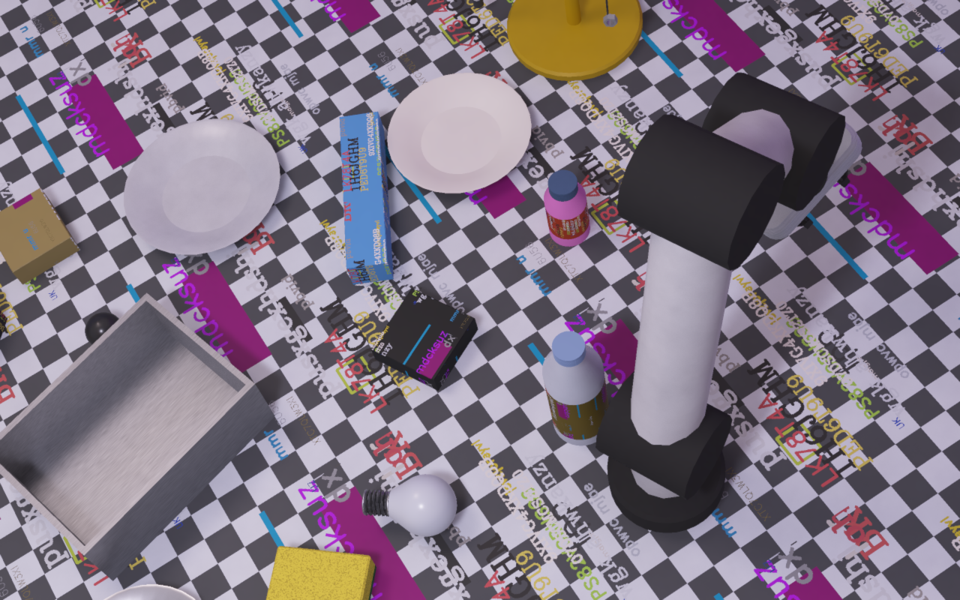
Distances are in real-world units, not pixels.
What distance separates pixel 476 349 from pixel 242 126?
393 mm

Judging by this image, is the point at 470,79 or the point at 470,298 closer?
the point at 470,298

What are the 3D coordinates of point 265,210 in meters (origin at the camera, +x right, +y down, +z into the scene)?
(-0.234, -0.098, 1.620)

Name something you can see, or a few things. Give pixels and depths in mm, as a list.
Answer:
- box [34, 236]: 1634 mm
- bottle [566, 209]: 1512 mm

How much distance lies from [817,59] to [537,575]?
2.171 ft

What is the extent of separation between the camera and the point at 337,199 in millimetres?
1639

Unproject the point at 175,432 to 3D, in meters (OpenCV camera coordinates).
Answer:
(-0.314, 0.136, 1.525)

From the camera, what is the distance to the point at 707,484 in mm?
1388

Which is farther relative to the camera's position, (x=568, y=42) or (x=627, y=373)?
(x=568, y=42)

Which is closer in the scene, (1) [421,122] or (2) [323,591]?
(2) [323,591]

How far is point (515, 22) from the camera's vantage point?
170.5 centimetres

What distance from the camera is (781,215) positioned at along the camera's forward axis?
4.407 ft

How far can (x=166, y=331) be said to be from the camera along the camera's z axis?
1574mm

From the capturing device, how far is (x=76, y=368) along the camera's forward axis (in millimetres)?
1492

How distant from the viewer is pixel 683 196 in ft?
3.436

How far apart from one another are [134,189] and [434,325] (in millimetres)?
399

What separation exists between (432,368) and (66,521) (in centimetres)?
40.0

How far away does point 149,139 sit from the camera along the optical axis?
5.623 feet
